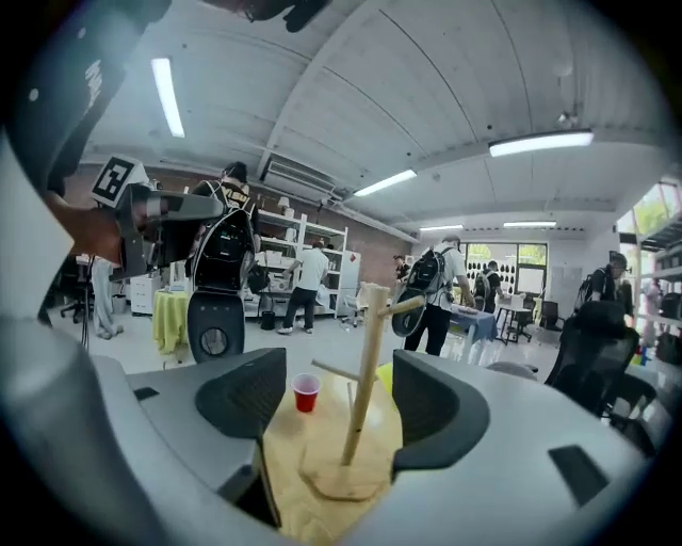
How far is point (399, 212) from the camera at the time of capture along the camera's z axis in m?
4.315

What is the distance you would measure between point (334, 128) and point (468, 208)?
342.5 centimetres

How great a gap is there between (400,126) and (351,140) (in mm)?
742

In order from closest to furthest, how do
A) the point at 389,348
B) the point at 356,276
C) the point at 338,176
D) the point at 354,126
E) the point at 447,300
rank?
the point at 447,300 → the point at 354,126 → the point at 389,348 → the point at 338,176 → the point at 356,276

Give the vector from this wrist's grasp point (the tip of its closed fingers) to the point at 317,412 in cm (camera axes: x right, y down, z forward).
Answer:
(-4.8, 30.4, 22.1)

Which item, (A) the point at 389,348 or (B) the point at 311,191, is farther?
(B) the point at 311,191

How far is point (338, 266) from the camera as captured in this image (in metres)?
3.644

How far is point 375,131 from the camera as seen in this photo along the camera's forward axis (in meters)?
1.752

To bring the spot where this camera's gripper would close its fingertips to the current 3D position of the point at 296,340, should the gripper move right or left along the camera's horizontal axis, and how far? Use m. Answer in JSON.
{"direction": "left", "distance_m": 0.631}

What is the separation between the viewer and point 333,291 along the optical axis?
3.494 metres

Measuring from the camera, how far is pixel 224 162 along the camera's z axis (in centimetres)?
250.2

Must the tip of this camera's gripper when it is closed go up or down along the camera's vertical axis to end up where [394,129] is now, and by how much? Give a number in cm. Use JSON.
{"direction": "up", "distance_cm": 190.2}

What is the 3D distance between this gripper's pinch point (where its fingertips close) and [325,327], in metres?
3.061

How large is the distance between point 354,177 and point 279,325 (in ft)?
10.569

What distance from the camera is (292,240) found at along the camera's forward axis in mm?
2937

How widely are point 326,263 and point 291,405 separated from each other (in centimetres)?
236.0

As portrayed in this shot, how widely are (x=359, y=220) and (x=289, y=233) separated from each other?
2252 millimetres

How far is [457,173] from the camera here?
2.131 m

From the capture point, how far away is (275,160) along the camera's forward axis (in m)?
2.358

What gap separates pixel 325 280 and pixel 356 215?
1.933 metres

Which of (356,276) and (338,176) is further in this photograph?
(356,276)

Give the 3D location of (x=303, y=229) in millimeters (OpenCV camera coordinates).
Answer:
(-674, -776, 2948)

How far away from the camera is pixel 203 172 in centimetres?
231.6

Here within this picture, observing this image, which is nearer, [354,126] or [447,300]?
[447,300]

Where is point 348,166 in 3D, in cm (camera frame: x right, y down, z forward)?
(18.7, -192.4, 267.2)

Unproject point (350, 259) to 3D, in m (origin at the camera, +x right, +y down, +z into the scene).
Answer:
(0.261, -0.263, 3.741)

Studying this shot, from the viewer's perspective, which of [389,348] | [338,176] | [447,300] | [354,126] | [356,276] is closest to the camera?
[447,300]
